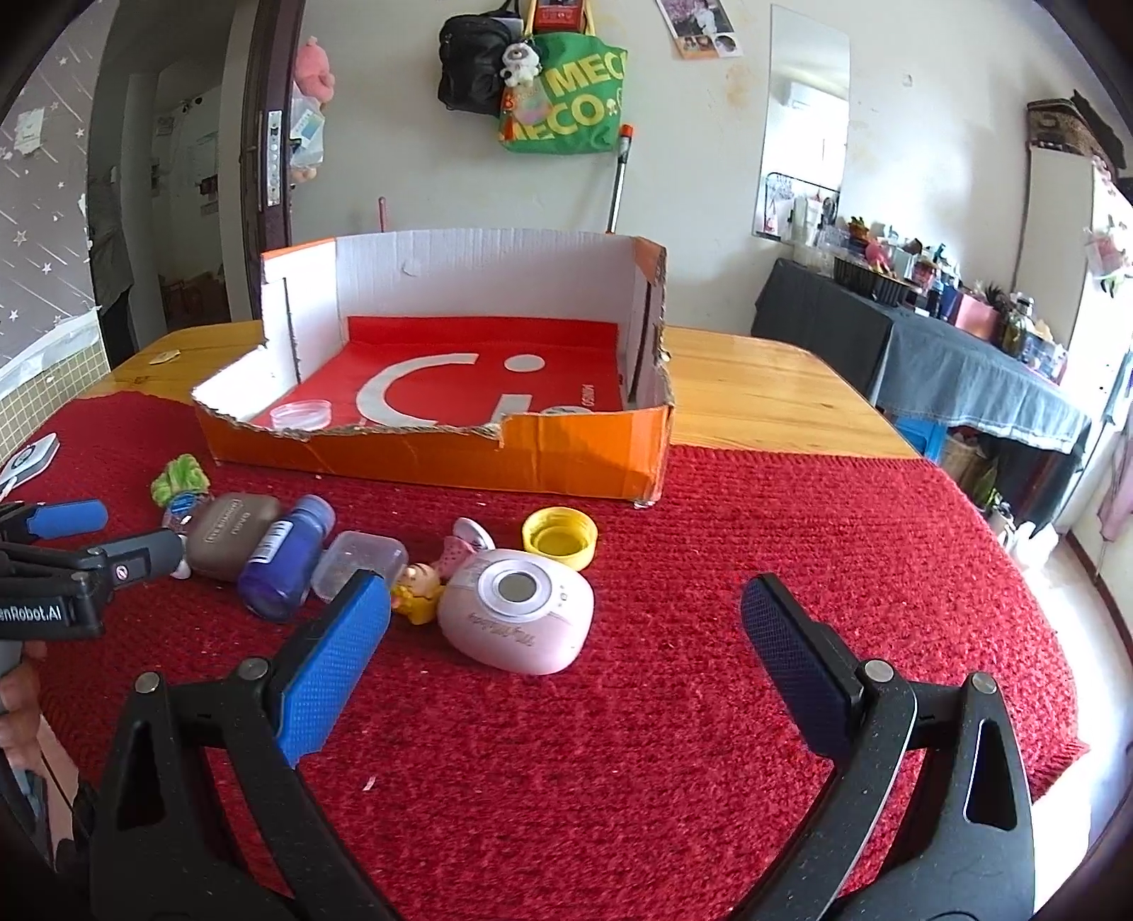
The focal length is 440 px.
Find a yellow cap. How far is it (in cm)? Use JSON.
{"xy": [564, 535], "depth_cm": 19.2}
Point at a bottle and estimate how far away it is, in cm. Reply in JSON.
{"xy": [273, 583], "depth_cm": 12.9}
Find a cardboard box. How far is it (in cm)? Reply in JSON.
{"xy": [592, 283], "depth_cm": 35.1}
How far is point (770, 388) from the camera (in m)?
0.37
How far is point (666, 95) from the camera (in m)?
0.95
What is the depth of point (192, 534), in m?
0.15
